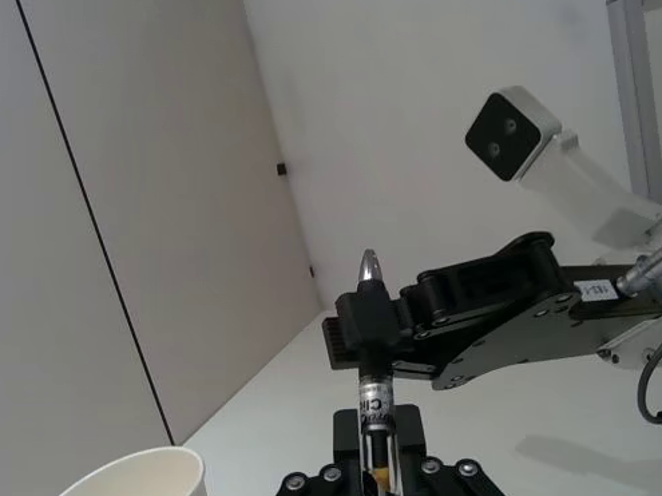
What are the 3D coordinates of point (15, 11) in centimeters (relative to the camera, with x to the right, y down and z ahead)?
(-26.9, -20.2, 46.0)

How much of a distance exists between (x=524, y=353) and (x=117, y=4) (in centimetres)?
55.4

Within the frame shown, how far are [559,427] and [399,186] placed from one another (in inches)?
17.46

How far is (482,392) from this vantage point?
0.539 m

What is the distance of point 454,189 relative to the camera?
77.7cm

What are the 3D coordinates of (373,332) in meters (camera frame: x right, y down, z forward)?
(0.014, 0.026, 0.165)

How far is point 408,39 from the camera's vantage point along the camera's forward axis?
734 mm

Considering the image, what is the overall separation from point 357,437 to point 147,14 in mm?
600

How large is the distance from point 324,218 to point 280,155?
12.3 centimetres

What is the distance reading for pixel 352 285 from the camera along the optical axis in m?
0.880

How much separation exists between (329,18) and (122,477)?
25.91 inches

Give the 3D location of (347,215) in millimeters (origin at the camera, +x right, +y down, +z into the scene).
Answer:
(26, -51, 846)

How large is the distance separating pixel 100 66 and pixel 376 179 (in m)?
0.415

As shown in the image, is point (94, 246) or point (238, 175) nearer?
point (94, 246)

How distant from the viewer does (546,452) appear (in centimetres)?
42.2

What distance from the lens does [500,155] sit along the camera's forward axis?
30.6 cm

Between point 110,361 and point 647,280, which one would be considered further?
point 110,361

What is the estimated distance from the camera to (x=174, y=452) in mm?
316

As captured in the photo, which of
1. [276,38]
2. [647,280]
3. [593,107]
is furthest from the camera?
[276,38]

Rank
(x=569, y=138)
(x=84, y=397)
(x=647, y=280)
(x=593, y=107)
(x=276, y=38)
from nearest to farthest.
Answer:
(x=647, y=280) → (x=569, y=138) → (x=84, y=397) → (x=593, y=107) → (x=276, y=38)

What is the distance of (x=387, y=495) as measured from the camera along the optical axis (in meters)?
0.150

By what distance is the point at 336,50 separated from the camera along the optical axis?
30.40 inches

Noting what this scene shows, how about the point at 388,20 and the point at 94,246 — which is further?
the point at 388,20
